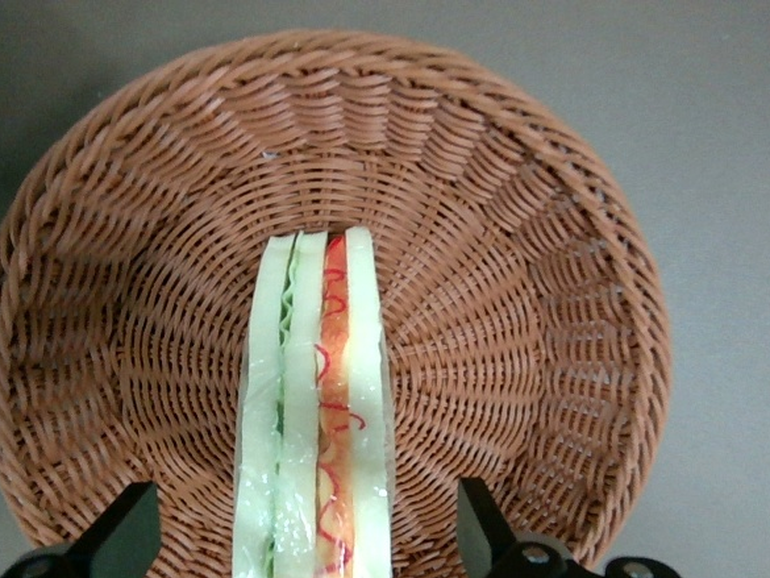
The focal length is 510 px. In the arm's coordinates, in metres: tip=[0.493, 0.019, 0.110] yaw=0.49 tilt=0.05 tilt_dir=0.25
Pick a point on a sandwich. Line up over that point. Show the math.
Sandwich: pixel (312, 428)
Where the gripper would land: (339, 478)
Gap right in the picture ≈ -0.009 m
Gap up in the picture ≈ 0.013 m
Picture right, in the arm's axes = (cos(yaw), sin(yaw)) = (cos(0.49), sin(0.49)) = (0.882, 0.471)
Picture up, in the arm's axes = (-sin(yaw), cos(yaw)) = (-0.471, 0.882)
Move = gap right × picture right + gap up × picture up = -0.009 × (0.882, 0.471) + 0.013 × (-0.471, 0.882) = (-0.014, 0.007) m
Target = tip + move = (0.493, 0.019) + (-0.014, 0.007) = (0.479, 0.026) m
Distance to move = √((-0.014)² + 0.007²) = 0.016 m
Lined up to begin with (within 0.02 m)? 0.016 < 0.02, so yes
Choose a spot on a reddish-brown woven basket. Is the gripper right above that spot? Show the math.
Reddish-brown woven basket: pixel (532, 263)
Where the gripper would land: (339, 478)
Gap right in the picture ≈ 0.093 m
Gap up in the picture ≈ 0.064 m
Picture right, in the arm's axes = (cos(yaw), sin(yaw)) = (cos(0.49), sin(0.49)) = (0.882, 0.471)
Picture up, in the arm's axes = (-sin(yaw), cos(yaw)) = (-0.471, 0.882)
Move = gap right × picture right + gap up × picture up = 0.093 × (0.882, 0.471) + 0.064 × (-0.471, 0.882) = (0.052, 0.100) m
Target = tip + move = (0.493, 0.019) + (0.052, 0.100) = (0.545, 0.119) m
Distance to move = √(0.052² + 0.100²) = 0.113 m
Lined up (within 0.02 m)? 0.113 ≥ 0.02, so no
